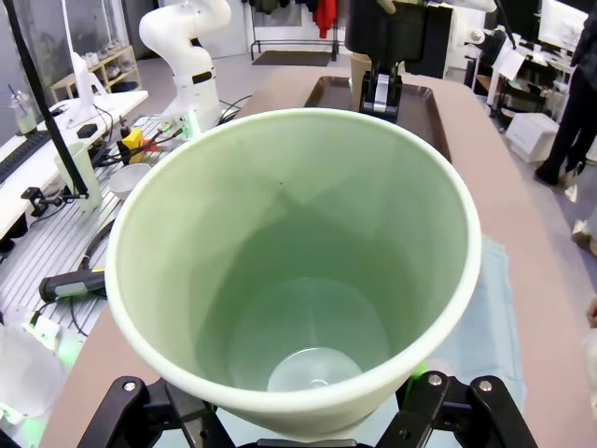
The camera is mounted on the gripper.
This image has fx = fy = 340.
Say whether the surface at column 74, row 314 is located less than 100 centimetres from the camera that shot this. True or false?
true
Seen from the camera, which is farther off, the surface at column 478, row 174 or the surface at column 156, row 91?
the surface at column 156, row 91
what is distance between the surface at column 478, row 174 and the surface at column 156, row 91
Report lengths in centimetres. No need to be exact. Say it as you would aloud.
three hundred sixty-four centimetres
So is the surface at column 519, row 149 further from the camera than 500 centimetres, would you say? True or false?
false
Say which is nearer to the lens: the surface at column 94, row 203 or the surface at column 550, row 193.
the surface at column 94, row 203
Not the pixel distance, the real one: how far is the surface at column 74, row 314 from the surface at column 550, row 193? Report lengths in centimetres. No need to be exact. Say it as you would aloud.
two hundred fifty-seven centimetres
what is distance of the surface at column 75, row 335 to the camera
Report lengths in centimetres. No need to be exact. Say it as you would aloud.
forty-eight centimetres
